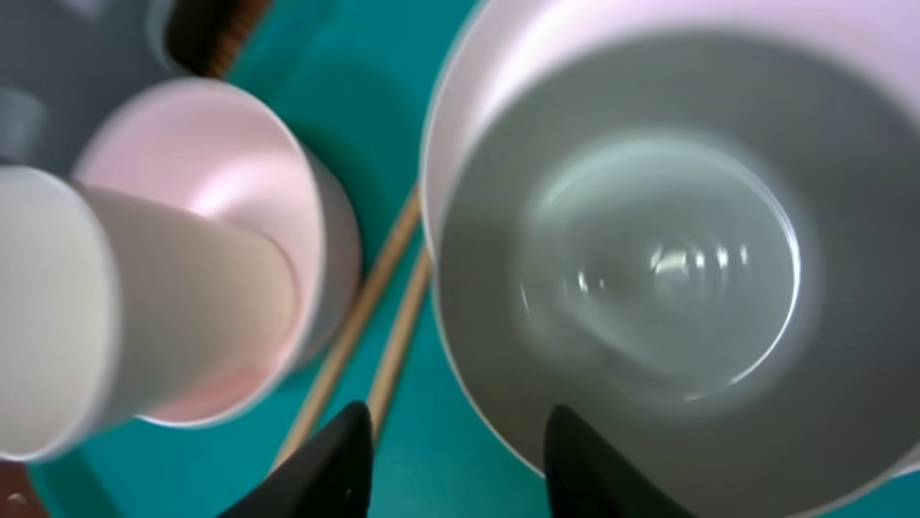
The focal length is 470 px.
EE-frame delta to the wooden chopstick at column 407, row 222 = left: 2 cm, then up: 1 cm, then forward: 10 cm
